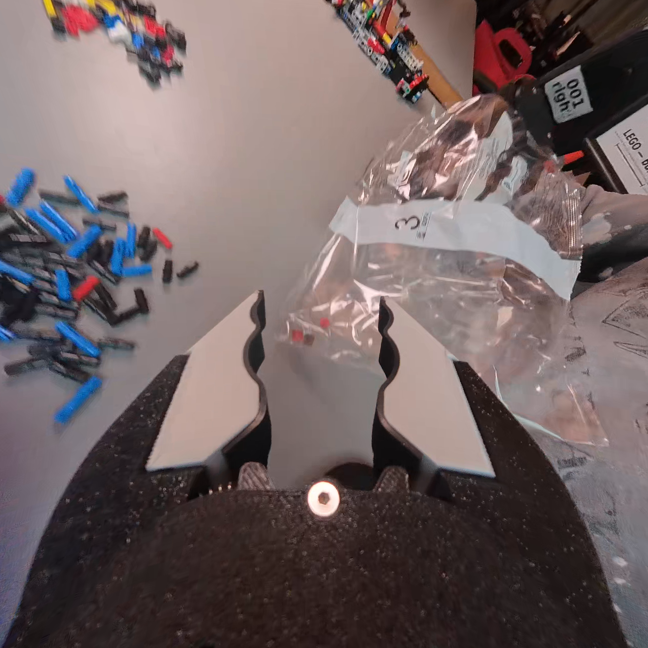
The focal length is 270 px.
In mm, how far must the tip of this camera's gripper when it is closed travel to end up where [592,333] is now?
273

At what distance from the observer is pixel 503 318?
0.694 feet

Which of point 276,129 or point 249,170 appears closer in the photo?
point 249,170

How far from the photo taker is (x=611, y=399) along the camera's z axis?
0.217 m

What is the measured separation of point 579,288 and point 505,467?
0.402m

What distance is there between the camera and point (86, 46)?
200 millimetres

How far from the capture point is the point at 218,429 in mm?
68

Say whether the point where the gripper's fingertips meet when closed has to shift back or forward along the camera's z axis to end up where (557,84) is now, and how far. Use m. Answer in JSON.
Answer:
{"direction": "forward", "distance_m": 0.090}

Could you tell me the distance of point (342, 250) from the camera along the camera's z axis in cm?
21.2

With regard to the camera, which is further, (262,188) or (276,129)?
(276,129)

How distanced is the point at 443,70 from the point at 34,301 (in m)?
0.778

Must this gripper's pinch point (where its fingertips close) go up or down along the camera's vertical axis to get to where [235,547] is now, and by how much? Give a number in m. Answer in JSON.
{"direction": "down", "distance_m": 0.052}

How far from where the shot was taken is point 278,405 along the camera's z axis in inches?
7.56

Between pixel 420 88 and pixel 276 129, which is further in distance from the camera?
pixel 420 88

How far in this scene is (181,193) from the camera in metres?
0.204

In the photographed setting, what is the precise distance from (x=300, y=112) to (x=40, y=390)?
0.349 meters

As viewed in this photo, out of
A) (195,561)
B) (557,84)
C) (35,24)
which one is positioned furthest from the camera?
(557,84)

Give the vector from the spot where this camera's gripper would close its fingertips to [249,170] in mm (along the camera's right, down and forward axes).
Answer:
(-67, -124, 94)

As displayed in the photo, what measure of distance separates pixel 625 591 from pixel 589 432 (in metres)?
0.098

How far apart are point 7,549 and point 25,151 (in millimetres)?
204

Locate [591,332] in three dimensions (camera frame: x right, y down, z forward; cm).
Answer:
(25.2, 0.8, 25.6)

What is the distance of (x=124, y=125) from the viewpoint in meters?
0.197

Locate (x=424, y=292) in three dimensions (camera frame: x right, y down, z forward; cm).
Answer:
(7.4, -2.3, 20.1)

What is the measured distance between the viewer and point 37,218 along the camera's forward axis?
5.85 inches

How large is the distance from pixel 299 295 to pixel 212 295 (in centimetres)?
6.8

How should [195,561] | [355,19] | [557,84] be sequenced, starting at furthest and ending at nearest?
[355,19] → [557,84] → [195,561]

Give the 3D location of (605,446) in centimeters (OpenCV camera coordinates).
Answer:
(21.1, 9.2, 20.4)
